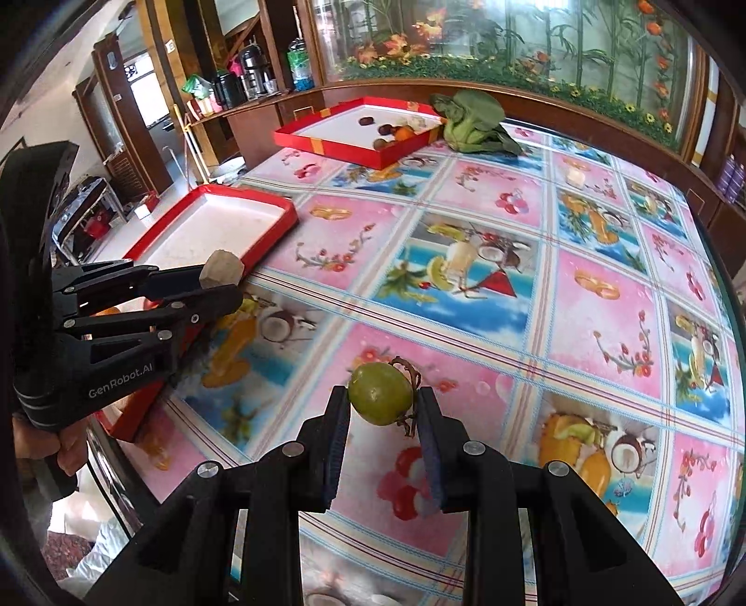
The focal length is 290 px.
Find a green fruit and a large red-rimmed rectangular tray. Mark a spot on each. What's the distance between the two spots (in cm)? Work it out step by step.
Green fruit: pixel (379, 392), depth ≈ 10.7 cm
Large red-rimmed rectangular tray: pixel (332, 133), depth ≈ 44.3 cm
Offset across the image ≈ 38.3 cm
Depth offset = 44.3 − 10.7 = 33.6 cm
Total distance = √(offset across the image² + depth offset²) = √(38.3² + 33.6²) = 50.9 cm
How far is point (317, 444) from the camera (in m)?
0.080
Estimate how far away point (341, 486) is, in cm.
15.0
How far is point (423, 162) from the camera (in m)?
0.357
